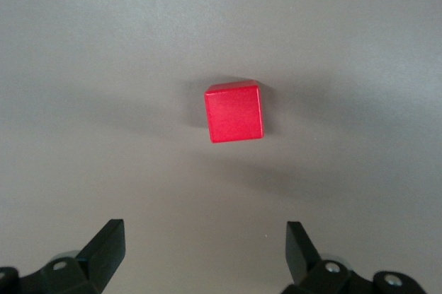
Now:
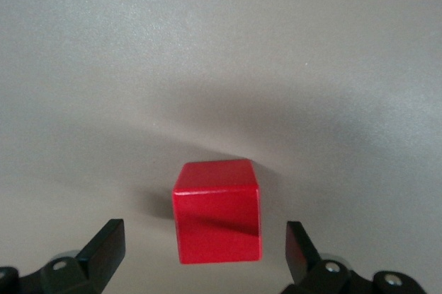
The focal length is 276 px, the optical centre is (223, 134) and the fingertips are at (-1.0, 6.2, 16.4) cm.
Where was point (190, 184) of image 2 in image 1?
[215, 90]
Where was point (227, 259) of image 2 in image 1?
[241, 137]
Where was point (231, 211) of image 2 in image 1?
[242, 103]
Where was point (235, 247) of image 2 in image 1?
[245, 128]
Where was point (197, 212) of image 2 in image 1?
[221, 104]
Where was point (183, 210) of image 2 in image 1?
[211, 104]
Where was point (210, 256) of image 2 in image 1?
[230, 136]
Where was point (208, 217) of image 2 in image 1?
[227, 108]
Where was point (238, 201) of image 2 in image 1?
[245, 96]
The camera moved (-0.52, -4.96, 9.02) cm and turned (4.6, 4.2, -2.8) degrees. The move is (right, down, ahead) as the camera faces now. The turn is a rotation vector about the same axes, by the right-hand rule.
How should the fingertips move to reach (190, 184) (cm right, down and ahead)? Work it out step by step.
In image 1: (215, 90)
Lens distortion: small
With the camera's turn undone = (215, 90) rotated by (-4.6, -4.2, 2.8) degrees = (196, 112)
Shift in y = 112 - 184 = -72 px
Pixels from centre = 112 - 134 = -22 px
Depth = (focal length · move down - pixels from centre · move ahead) / shift = (276 · (-4.96) - (-22) · 9.02) / (-72) = (-1368.96 - (-198.44)) / (-72) = -1170.52 / (-72) = 16.3 cm
Right of the camera = (x - centre x) · depth / focal length = (190 - 223) · 16.3 / 276 = -1.9 cm
Down from the camera = (y - centre y) · depth / focal length = (184 - 134) · 16.3 / 276 = 3.0 cm
From the fingertips = (right, down, depth) - fingertips = (-1.9, 3.0, 16.3) - (-1.0, 6.2, 16.4) = (-0.9, -3.2, -0.1) cm
Between the fingers? no
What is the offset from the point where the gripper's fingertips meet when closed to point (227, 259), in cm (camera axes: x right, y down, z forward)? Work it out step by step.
In image 1: (241, 137)
Lens distortion: small
With the camera's turn undone = (241, 137) rotated by (-4.6, -4.2, 2.8) degrees = (220, 160)
Shift in y = 160 - 259 = -99 px
Pixels from centre = 160 - 134 = 26 px
Depth = (focal length · move down - pixels from centre · move ahead) / shift = (276 · (-4.96) - 26 · 9.02) / (-99) = (-1368.96 - 234.52) / (-99) = -1603.48 / (-99) = 16.2 cm
Right of the camera = (x - centre x) · depth / focal length = (227 - 223) · 16.2 / 276 = 0.2 cm
Down from the camera = (y - centre y) · depth / focal length = (259 - 134) · 16.2 / 276 = 7.3 cm
From the fingertips = (right, down, depth) - fingertips = (0.2, 7.3, 16.2) - (-1.0, 6.2, 16.4) = (1.2, 1.1, -0.2) cm
Between the fingers? maybe
